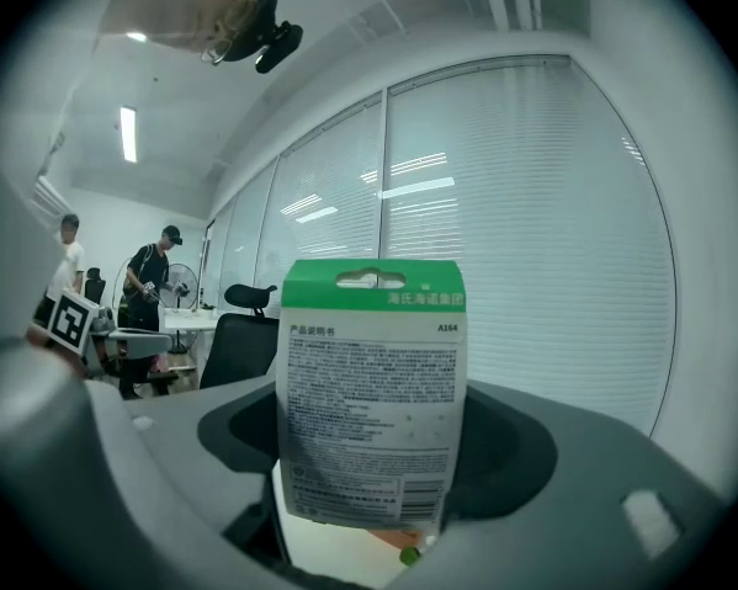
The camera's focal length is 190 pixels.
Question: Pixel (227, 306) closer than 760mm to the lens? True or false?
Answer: False.

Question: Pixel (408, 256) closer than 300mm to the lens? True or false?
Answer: False.

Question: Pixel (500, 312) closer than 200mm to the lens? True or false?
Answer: False.

